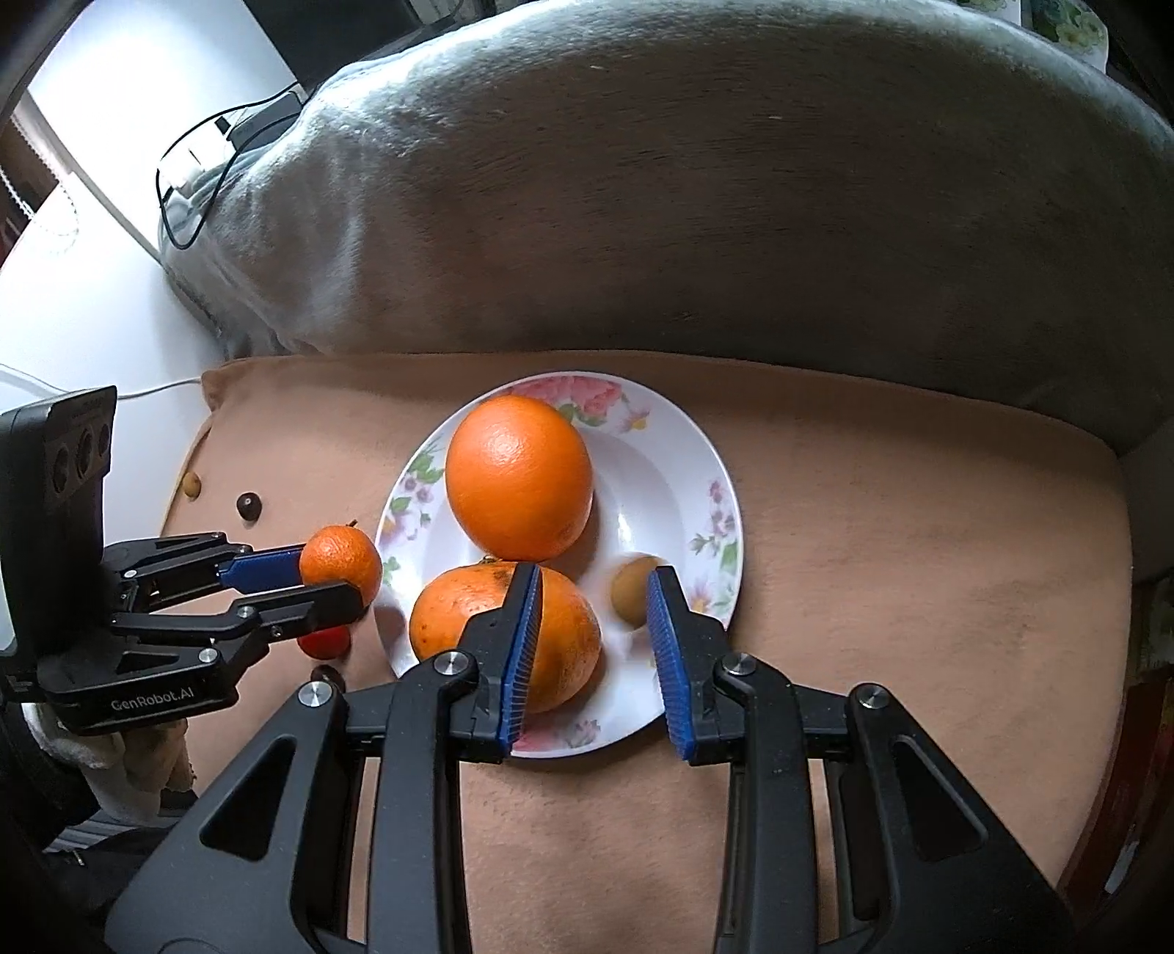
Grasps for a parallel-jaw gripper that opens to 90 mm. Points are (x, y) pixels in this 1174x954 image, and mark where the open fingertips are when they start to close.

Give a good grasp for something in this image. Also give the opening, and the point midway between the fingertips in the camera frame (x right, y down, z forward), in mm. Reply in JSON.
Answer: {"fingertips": [[244, 532], [261, 484]], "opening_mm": 46, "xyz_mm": [-291, 38, 309]}

